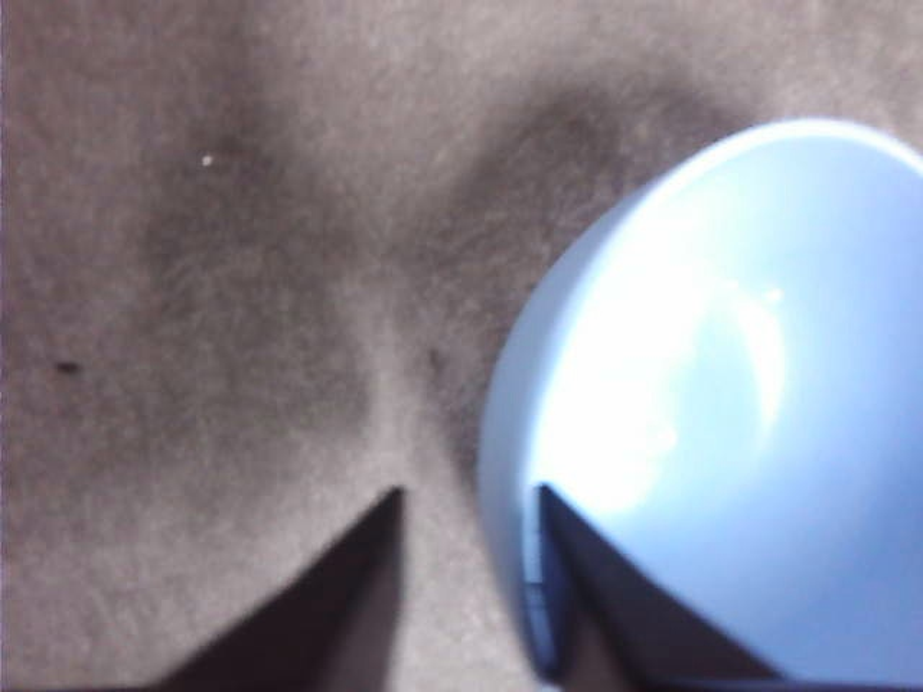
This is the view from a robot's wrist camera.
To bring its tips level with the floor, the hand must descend 4cm.
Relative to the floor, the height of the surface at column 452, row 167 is 0cm.
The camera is 15cm above the floor.
